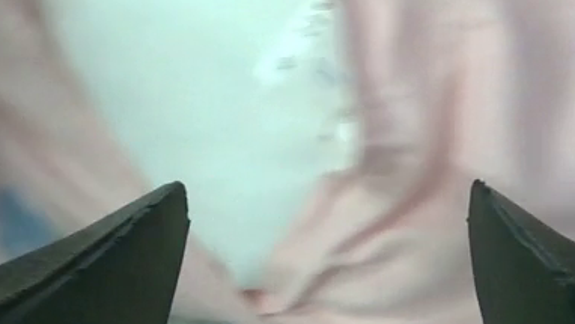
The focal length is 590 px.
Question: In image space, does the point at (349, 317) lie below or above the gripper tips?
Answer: below

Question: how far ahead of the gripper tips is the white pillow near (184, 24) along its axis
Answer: 0.096 metres

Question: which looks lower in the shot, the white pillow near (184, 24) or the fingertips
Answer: the fingertips

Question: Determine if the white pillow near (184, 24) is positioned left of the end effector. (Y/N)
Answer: Y

